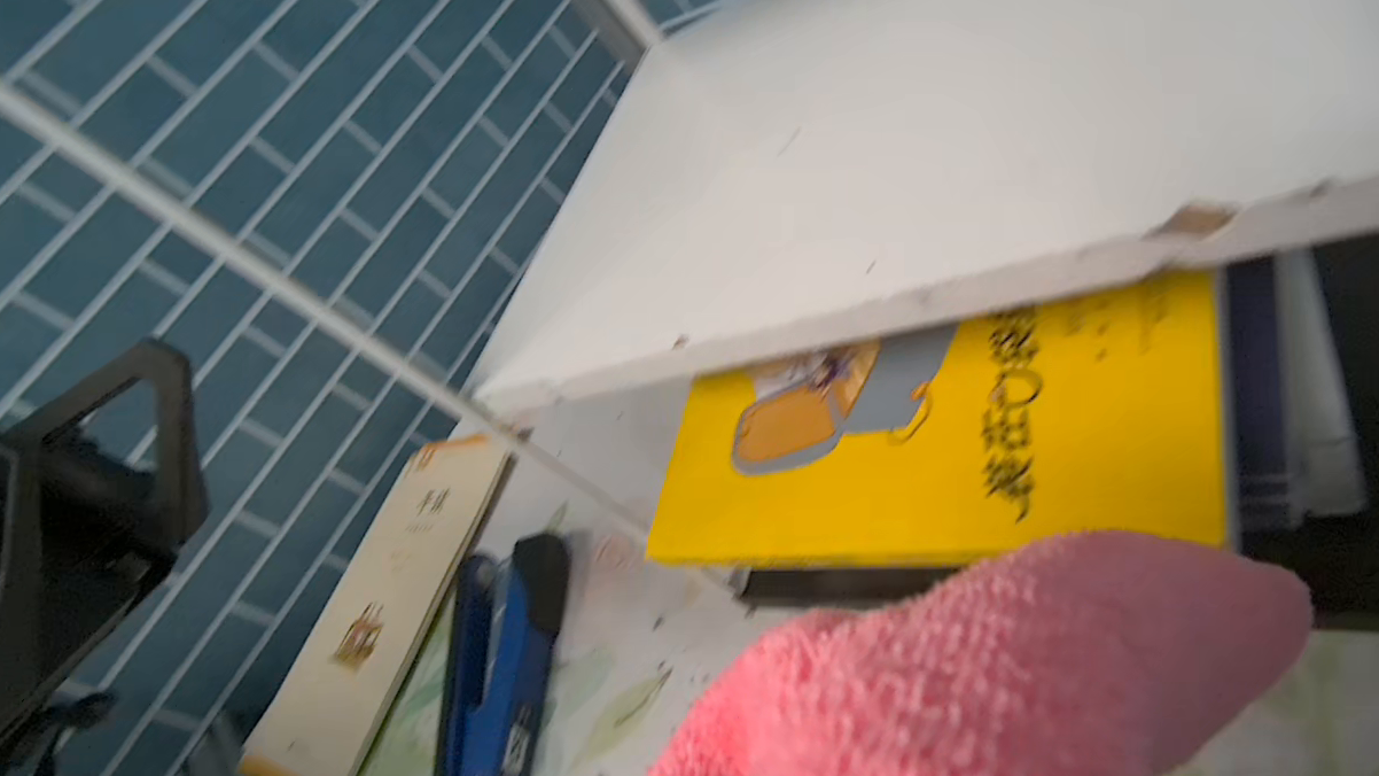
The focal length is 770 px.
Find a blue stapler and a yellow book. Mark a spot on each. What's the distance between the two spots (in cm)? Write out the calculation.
Blue stapler: at (508, 597), depth ≈ 46.6 cm
Yellow book: at (944, 444), depth ≈ 24.3 cm
Offset across the image ≈ 24.7 cm
Depth offset = 46.6 - 24.3 = 22.3 cm
Total distance = sqrt(offset across the image^2 + depth offset^2) = sqrt(24.7^2 + 22.3^2) = 33.3 cm
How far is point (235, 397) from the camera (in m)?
0.67
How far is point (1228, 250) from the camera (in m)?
0.14
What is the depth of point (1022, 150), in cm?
17.4
